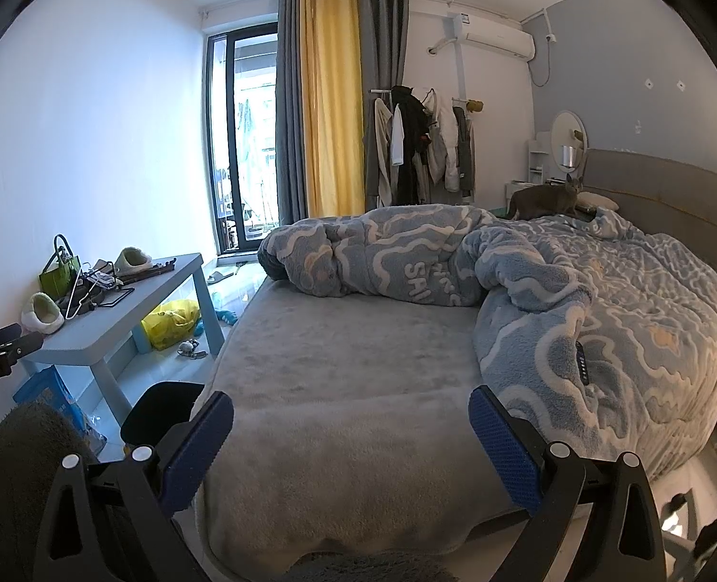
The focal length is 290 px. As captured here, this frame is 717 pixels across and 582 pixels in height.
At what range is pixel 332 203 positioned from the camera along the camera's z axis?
83.90 inches

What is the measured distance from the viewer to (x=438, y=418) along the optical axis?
0.307 metres

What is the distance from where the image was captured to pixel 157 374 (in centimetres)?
103.3

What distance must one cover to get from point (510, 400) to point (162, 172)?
2088mm

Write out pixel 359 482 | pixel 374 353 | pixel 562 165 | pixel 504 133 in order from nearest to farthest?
pixel 359 482, pixel 374 353, pixel 562 165, pixel 504 133

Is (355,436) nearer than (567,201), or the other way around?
(355,436)

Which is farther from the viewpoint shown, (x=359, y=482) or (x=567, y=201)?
(x=567, y=201)

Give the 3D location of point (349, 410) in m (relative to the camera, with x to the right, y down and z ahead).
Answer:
(-0.010, 0.139, 0.323)

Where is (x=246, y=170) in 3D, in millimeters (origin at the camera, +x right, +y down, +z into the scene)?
(-992, -1096, 2352)

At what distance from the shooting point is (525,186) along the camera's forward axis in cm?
214.7

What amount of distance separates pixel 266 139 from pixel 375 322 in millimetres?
2379

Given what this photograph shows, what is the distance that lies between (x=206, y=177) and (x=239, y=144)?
1.365ft

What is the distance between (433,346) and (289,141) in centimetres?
202.2

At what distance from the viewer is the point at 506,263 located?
1.355 ft

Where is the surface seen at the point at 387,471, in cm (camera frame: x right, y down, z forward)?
(3.0, 17.7, 24.9)

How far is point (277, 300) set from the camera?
63.0cm

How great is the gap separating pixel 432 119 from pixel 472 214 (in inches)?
62.99

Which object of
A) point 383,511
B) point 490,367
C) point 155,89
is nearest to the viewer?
point 383,511

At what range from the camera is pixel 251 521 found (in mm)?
195

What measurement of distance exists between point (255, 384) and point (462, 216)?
619 millimetres

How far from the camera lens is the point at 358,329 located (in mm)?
517

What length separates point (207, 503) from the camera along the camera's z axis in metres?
0.203

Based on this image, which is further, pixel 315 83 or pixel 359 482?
pixel 315 83
